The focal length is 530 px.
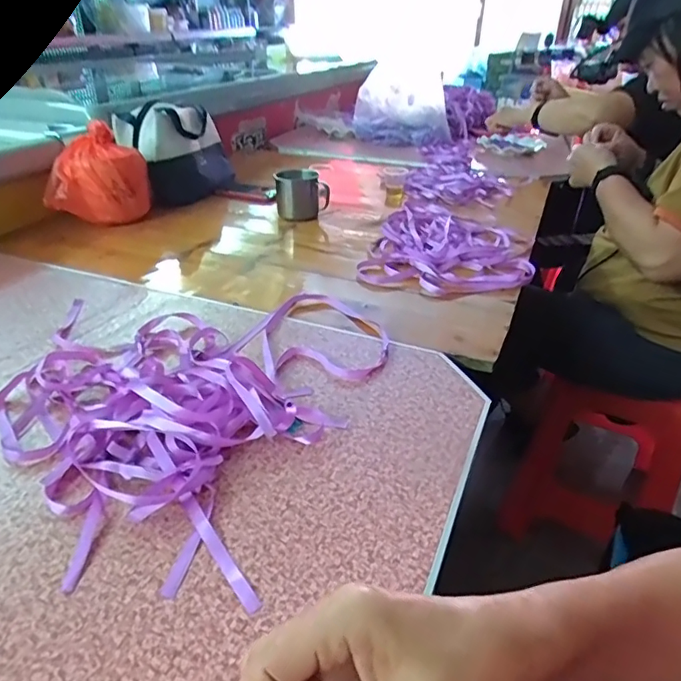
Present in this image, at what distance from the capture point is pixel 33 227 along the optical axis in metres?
0.951

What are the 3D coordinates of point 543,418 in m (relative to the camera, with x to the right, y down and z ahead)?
(0.455, 0.174, 1.193)

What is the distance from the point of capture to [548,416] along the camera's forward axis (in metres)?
1.186

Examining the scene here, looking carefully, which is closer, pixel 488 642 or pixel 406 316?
pixel 488 642

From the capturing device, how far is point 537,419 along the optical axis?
3.963 ft

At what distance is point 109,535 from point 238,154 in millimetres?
1327

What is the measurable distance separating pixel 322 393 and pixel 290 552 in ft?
0.614

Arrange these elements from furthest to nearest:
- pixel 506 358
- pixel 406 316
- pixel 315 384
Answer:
pixel 506 358
pixel 406 316
pixel 315 384

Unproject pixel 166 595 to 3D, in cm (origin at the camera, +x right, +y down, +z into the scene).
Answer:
(-11.6, 17.0, 35.5)

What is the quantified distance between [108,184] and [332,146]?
91.9cm

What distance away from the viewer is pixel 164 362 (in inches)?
23.08

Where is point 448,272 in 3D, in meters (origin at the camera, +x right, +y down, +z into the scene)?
(0.154, -0.096, 0.755)

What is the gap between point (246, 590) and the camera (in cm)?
35.9

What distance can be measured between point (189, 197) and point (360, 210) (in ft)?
1.191

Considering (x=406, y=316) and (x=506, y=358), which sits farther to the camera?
(x=506, y=358)

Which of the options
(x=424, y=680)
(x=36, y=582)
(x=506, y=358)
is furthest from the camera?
(x=506, y=358)

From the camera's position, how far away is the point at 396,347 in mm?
615

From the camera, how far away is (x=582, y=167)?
0.951m

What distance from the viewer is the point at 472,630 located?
0.727ft

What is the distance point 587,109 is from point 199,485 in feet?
4.256

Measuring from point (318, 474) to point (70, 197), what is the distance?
711mm

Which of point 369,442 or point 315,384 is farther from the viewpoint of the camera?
point 315,384

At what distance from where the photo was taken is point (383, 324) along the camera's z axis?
0.657 meters
